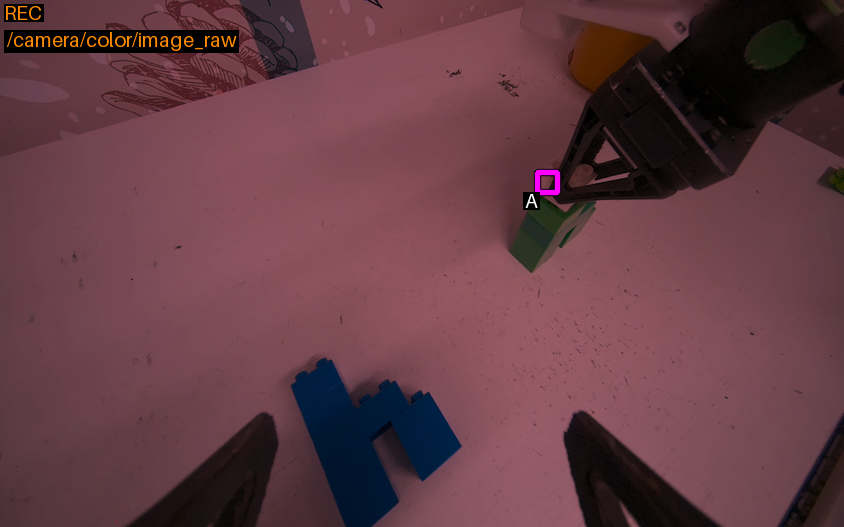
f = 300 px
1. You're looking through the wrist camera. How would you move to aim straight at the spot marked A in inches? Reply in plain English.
Move 4.0 in right and 1.3 in up to align with the spot marked A.
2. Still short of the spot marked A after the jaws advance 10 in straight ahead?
No.
